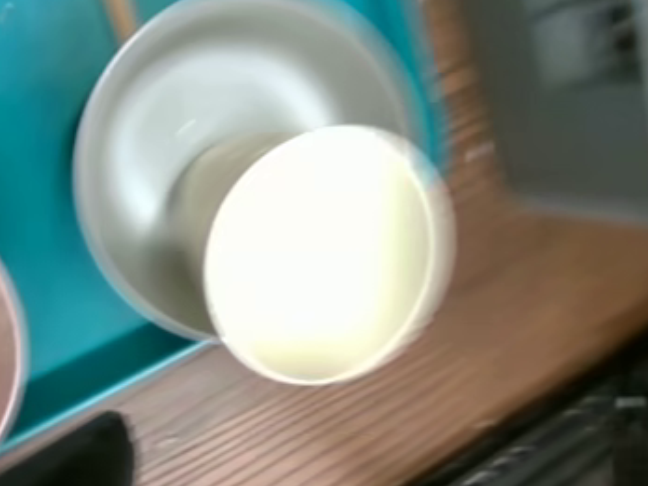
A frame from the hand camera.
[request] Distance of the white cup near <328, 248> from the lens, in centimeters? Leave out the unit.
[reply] 18.0
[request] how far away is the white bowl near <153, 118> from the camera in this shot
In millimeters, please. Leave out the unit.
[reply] 225
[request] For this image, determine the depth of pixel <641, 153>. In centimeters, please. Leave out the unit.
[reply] 22.5
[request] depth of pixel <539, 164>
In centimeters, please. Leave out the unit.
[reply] 27.8
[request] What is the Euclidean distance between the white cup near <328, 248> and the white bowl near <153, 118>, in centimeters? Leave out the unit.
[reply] 9.1
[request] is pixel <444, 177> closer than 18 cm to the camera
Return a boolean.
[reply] False
